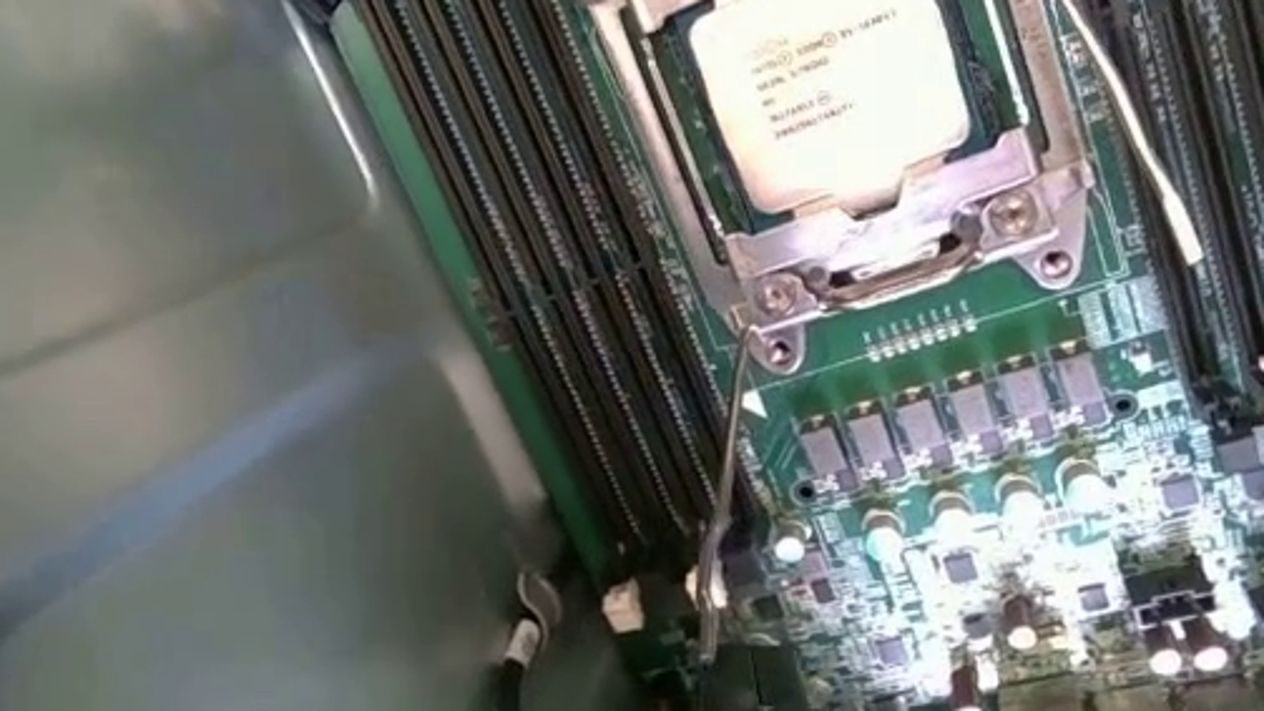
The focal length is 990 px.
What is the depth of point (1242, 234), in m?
0.176
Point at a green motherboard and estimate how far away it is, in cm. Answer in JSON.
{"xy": [1086, 463], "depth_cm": 20.0}
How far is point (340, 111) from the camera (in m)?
0.202
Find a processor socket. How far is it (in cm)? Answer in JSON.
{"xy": [830, 43], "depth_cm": 17.5}
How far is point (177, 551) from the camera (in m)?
0.137
